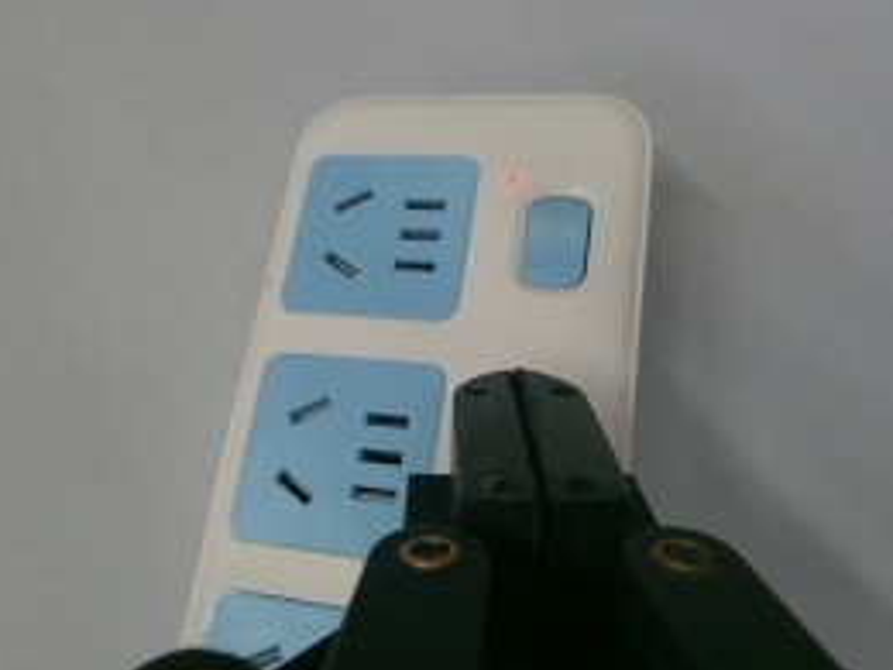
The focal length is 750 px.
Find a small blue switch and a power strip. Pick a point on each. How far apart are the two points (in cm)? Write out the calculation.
Small blue switch: at (561, 214), depth ≈ 13.3 cm
Power strip: at (458, 262), depth ≈ 13.4 cm
Offset in the image plane ≈ 2.0 cm
Depth offset = 13.4 - 13.3 = 0.1 cm
Straight-line distance = sqrt(offset in the image plane^2 + depth offset^2) = sqrt(2.0^2 + 0.1^2) = 2.0 cm
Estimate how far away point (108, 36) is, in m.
0.215
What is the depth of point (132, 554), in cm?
16.3
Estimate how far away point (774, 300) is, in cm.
15.0
